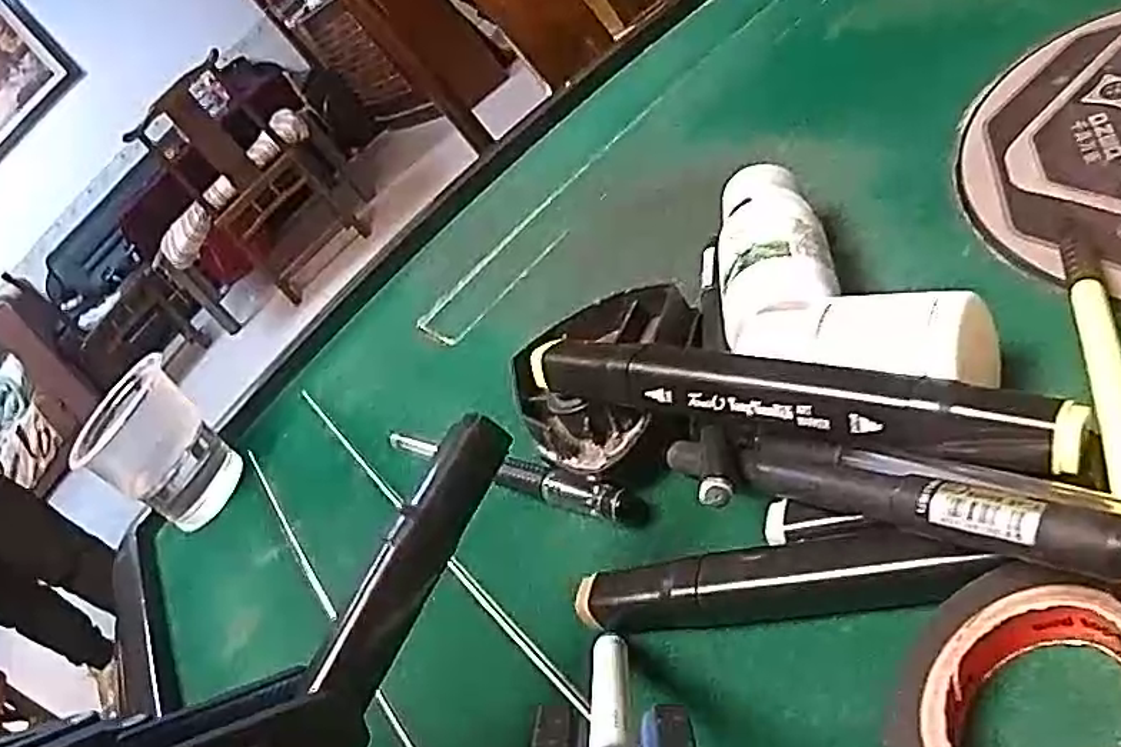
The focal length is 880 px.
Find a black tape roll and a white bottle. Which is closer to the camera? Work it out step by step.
Black tape roll: pixel (1011, 610), depth ≈ 15.0 cm
White bottle: pixel (772, 256), depth ≈ 22.9 cm
Depths: 15.0 < 22.9
Closer: black tape roll
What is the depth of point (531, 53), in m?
1.084
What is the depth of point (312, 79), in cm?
369.5
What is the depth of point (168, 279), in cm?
339.4
